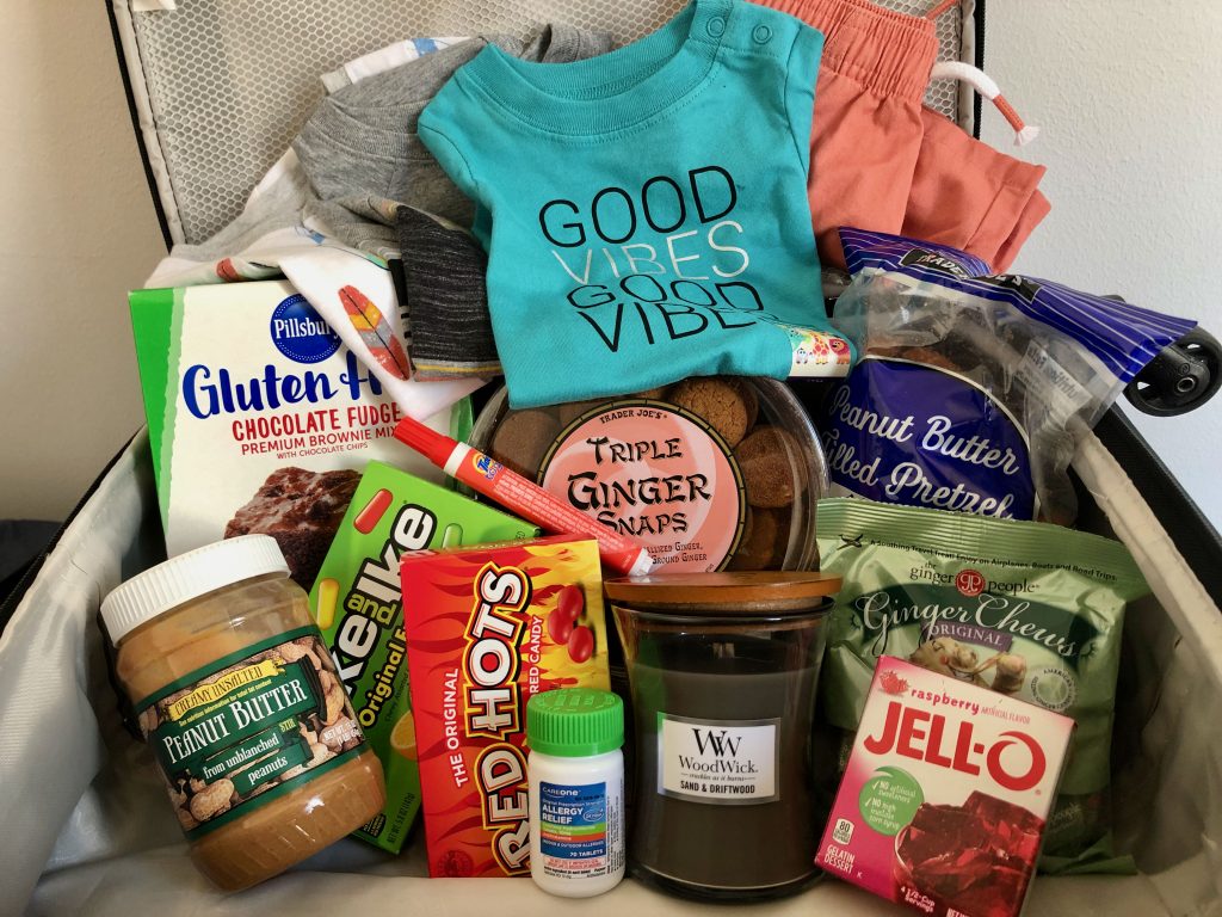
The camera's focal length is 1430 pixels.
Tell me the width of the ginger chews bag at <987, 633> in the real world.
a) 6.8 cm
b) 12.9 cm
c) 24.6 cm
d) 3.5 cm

b

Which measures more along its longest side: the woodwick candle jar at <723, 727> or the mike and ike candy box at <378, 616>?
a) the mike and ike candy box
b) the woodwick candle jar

a

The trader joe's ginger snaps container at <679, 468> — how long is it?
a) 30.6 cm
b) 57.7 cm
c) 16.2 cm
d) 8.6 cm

c

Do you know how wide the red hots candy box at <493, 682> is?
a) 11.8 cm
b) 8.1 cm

b

